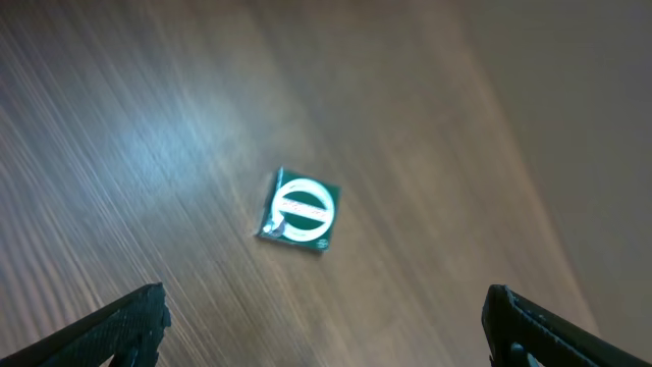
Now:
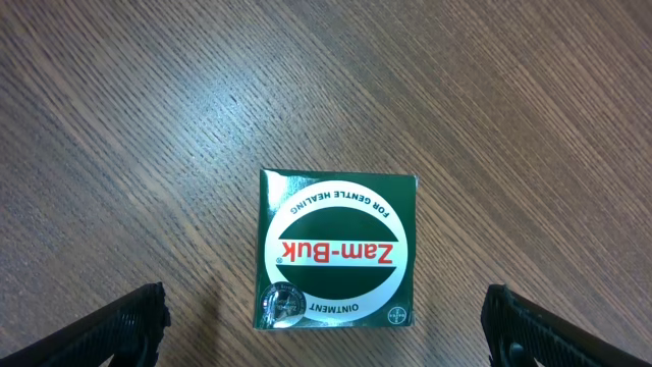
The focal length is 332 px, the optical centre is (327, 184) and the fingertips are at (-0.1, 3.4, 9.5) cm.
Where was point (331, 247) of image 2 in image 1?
[301, 206]
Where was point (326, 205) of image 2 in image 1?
[302, 189]
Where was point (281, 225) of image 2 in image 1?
[283, 192]
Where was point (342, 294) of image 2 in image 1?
[301, 227]
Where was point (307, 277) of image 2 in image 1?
[288, 217]
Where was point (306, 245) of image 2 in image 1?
[291, 203]
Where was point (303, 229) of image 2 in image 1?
[291, 196]
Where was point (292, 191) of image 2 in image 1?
[290, 179]
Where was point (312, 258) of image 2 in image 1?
[292, 209]
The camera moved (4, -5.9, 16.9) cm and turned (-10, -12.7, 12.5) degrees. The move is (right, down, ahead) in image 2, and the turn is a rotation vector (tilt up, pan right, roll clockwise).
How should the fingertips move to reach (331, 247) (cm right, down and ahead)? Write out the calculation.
Same point in image 1: (301, 206)
Lens distortion: small
Corrected for the turn = (301, 206) rotated by (10, 12.7, -12.5) degrees = (374, 145)
Parallax in y = 145 - 247 = -102 px
Pixels from centre = 145 - 184 = -39 px
Depth = (focal length * move down - pixels from centre * move ahead) / parallax = (332 * (-5.9) - (-39) * 16.9) / (-102) = (-1958.8 - (-659.1)) / (-102) = -1299.7 / (-102) = 12.7 cm
Right of the camera = (x - centre x) * depth / focal length = (331 - 327) * 12.7 / 332 = 0.2 cm
Down from the camera = (y - centre y) * depth / focal length = (247 - 184) * 12.7 / 332 = 2.4 cm
Offset = (right, down, depth) - fingertips = (0.2, 2.4, 12.7) - (-0.1, 3.4, 9.5) = (0.3, -1.0, 3.2) cm
Between the fingers? no
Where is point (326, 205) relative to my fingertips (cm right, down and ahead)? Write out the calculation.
Same point in image 1: (302, 189)
Lens distortion: small
Corrected for the turn = (302, 189) rotated by (10, 12.7, -12.5) degrees = (371, 128)
Parallax in y = 128 - 205 = -77 px
Pixels from centre = 128 - 184 = -56 px
Depth = (focal length * move down - pixels from centre * move ahead) / parallax = (332 * (-5.9) - (-56) * 16.9) / (-77) = (-1958.8 - (-946.4)) / (-77) = -1012.4 / (-77) = 13.1 cm
Right of the camera = (x - centre x) * depth / focal length = (326 - 327) * 13.1 / 332 = 0.0 cm
Down from the camera = (y - centre y) * depth / focal length = (205 - 184) * 13.1 / 332 = 0.8 cm
Offset = (right, down, depth) - fingertips = (0.0, 0.8, 13.1) - (-0.1, 3.4, 9.5) = (0.1, -2.6, 3.6) cm
Between the fingers? no
